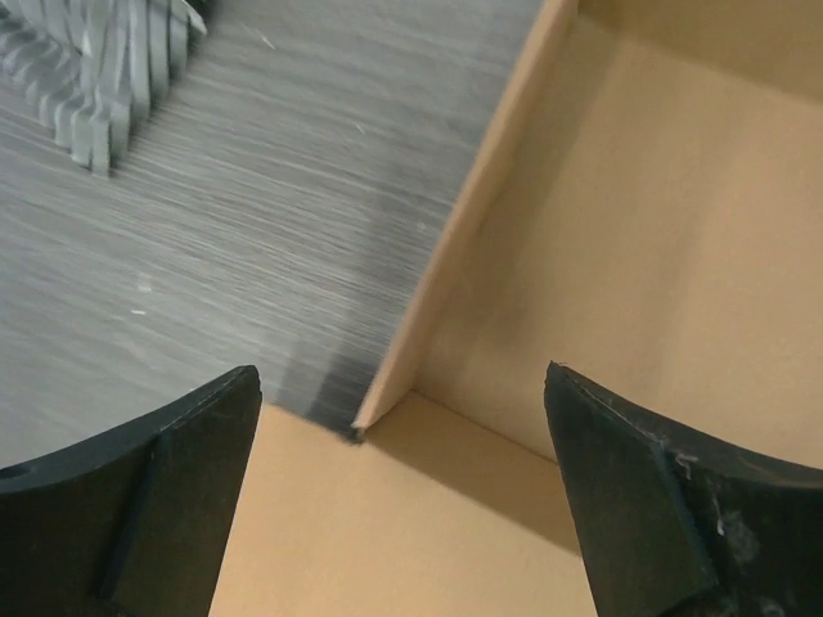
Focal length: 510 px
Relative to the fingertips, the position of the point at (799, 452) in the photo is lower.
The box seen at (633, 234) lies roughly 5 inches from the fingertips.
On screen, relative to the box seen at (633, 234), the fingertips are lower.
